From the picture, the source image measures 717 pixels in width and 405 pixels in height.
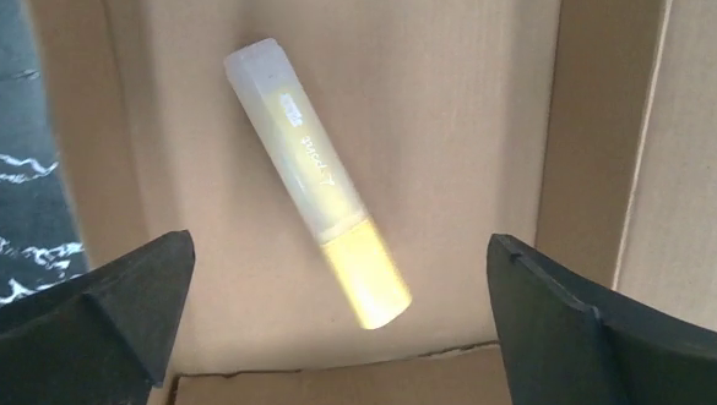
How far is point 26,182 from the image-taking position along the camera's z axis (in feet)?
0.699

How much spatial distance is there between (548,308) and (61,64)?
14.9 cm

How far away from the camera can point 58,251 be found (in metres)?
0.227

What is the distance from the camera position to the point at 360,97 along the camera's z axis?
0.712 ft

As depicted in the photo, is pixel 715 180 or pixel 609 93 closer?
pixel 715 180

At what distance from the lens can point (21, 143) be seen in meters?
0.206

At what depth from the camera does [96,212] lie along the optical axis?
0.177 meters

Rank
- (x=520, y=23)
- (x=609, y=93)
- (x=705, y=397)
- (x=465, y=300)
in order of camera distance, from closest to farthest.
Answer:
1. (x=705, y=397)
2. (x=609, y=93)
3. (x=520, y=23)
4. (x=465, y=300)

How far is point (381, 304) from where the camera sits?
21.6cm

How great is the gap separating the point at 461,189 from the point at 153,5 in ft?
0.482

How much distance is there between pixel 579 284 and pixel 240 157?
0.153m

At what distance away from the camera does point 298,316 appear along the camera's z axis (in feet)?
0.839

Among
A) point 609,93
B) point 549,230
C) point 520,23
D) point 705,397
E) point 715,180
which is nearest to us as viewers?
point 705,397

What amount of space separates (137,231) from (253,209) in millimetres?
47

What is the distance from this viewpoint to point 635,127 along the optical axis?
178 mm

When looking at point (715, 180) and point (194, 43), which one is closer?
point (715, 180)

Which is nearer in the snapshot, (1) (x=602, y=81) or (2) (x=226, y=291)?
(1) (x=602, y=81)

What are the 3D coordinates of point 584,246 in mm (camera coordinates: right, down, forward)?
(92, 18, 216)

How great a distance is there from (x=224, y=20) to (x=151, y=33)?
27mm

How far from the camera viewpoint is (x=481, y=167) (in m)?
0.238

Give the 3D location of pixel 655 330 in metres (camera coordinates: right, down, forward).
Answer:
(0.042, 0.018, 0.075)

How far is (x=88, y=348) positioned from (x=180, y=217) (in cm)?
13.8

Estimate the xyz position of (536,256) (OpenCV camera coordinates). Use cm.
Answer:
(4.0, 1.2, 12.1)
